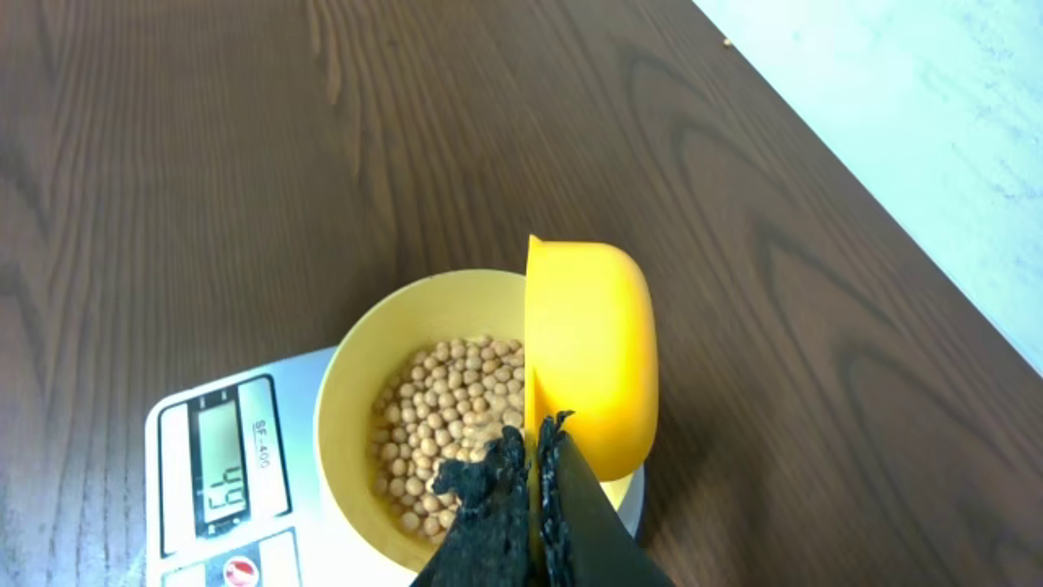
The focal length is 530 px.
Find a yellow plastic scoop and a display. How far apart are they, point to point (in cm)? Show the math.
Yellow plastic scoop: pixel (592, 369), depth ≈ 11.7 cm
Display: pixel (219, 418), depth ≈ 24.9 cm
Offset in the image plane ≈ 16.3 cm
Depth offset = 24.9 - 11.7 = 13.2 cm
Straight-line distance = √(offset in the image plane² + depth offset²) = √(16.3² + 13.2²) = 21.0 cm
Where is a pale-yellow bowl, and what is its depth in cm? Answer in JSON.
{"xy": [462, 304], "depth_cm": 23.5}
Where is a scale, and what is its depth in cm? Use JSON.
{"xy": [237, 535], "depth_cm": 22.4}
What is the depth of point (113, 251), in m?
0.31
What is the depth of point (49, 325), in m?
0.28
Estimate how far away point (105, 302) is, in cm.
29.3
